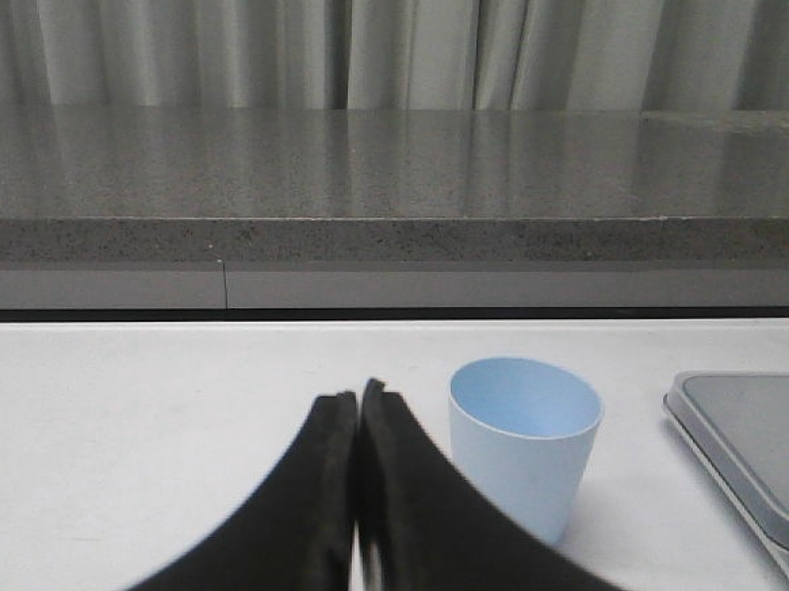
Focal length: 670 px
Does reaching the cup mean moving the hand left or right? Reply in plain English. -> I'm going with right.
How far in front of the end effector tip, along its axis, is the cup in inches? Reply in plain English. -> 6.5 inches in the pointing direction.
